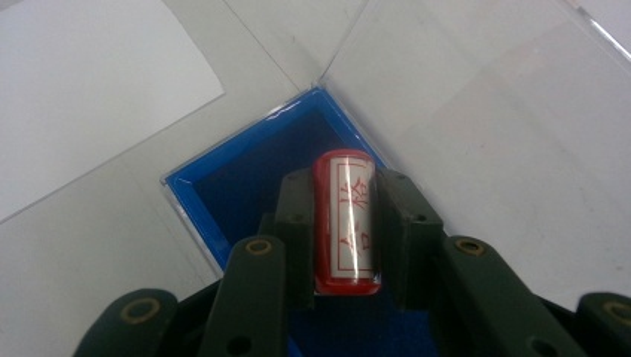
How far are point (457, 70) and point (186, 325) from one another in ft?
0.604

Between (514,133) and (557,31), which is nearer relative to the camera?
(514,133)

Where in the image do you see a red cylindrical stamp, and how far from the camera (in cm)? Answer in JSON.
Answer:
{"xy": [344, 223], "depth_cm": 9.1}

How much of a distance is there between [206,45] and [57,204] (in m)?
0.106

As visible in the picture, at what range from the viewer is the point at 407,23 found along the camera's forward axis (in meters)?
0.189

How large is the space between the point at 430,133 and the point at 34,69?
20.4 centimetres

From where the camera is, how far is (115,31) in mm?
171

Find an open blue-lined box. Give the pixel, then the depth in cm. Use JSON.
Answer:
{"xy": [223, 185], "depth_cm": 13.8}

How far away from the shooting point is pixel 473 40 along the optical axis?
0.190 m

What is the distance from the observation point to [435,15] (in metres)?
0.193

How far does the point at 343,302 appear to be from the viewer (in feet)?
0.428

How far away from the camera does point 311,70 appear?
0.574 ft

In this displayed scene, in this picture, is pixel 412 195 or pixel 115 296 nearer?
pixel 412 195

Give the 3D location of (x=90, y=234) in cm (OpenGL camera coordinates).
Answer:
(-10.0, -2.5, -14.2)

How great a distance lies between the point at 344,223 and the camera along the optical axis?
9.1 centimetres

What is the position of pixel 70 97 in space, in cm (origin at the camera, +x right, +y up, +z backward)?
(-12.1, 4.0, -15.9)

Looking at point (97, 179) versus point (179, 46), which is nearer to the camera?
point (97, 179)

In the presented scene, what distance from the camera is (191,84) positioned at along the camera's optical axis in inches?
6.56

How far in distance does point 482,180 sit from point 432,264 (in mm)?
111
